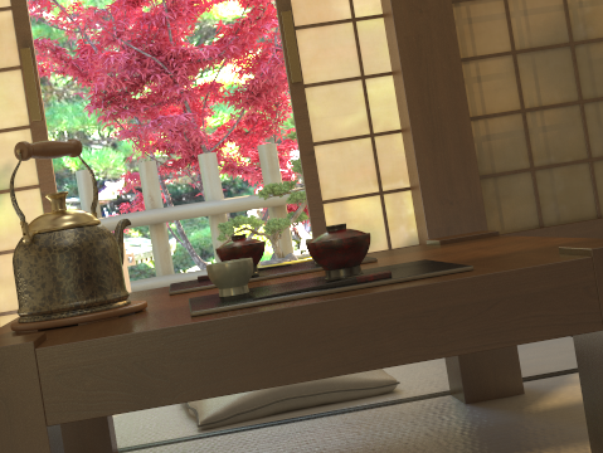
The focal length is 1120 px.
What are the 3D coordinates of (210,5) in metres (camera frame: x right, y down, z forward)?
(-0.73, -1.79, 9.00)

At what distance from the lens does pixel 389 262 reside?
2050 millimetres

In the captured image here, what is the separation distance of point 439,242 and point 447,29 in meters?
2.41

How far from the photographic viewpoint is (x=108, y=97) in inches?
305

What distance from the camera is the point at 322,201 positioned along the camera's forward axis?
4740mm

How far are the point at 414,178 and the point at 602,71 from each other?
0.94m

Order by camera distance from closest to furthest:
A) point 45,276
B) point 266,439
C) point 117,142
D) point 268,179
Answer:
point 45,276 → point 266,439 → point 268,179 → point 117,142

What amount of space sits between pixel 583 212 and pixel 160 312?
3.37 meters

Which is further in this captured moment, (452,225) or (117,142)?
(117,142)

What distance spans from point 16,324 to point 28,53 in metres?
3.02

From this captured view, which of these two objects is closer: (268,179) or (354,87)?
(354,87)

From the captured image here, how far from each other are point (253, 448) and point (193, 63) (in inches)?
221

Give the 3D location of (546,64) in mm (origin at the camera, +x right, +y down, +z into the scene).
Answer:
(1040, -687, 4741)

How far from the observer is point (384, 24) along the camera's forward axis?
15.6 feet

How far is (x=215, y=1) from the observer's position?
8.84 m

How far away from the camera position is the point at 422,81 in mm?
4587

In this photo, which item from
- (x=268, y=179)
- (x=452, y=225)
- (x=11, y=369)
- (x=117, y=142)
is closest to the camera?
(x=11, y=369)

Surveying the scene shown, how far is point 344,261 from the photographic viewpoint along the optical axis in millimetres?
1674

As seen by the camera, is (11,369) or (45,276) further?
(45,276)

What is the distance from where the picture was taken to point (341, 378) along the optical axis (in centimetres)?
262

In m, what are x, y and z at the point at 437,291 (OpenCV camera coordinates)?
(0.18, 0.08, 1.47)

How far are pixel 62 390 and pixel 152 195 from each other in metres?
5.85

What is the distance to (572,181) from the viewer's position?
4751mm
